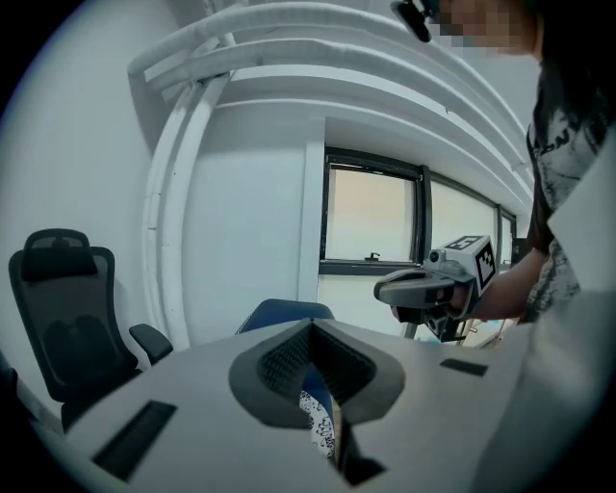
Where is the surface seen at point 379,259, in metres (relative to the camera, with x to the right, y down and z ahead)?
(0.578, 0.107, 1.110)

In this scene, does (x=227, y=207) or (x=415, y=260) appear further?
(x=415, y=260)

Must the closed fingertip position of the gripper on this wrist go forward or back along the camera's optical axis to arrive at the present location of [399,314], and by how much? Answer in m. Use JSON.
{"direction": "forward", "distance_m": 0.089}

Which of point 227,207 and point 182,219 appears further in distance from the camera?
point 227,207

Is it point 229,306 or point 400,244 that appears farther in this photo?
point 400,244

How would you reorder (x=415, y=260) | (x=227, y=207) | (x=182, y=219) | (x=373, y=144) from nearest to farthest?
1. (x=182, y=219)
2. (x=227, y=207)
3. (x=373, y=144)
4. (x=415, y=260)

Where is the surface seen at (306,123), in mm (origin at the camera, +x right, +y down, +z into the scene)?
(-12, -717, 698)

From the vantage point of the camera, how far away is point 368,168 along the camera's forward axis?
1.009 meters

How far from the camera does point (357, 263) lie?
104.5 centimetres

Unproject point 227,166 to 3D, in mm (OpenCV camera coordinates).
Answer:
(-458, -455, 698)

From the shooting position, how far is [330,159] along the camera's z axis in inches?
38.27

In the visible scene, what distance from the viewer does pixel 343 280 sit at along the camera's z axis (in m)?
1.063

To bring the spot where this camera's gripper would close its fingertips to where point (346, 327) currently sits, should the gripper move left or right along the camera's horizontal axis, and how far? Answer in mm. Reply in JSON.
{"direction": "right", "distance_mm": 18}

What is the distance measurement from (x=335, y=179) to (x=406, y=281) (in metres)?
1.055

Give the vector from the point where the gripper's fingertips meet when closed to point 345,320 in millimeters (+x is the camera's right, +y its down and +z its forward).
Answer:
(286, 544, 971)

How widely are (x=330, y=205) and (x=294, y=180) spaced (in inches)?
16.99

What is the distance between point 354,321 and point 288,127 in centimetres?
144.7

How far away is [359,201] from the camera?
107.7 centimetres

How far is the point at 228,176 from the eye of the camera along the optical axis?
70.1 centimetres

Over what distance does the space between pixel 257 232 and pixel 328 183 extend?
25.50 inches

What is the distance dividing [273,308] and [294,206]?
0.489m

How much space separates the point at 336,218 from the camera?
3.531 feet

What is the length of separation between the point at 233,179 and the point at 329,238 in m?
0.749

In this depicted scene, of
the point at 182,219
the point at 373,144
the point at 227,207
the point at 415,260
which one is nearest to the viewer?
the point at 182,219

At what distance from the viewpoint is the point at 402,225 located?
1.108 meters

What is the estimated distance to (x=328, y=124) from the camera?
0.748m

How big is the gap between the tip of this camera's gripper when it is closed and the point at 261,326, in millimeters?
527
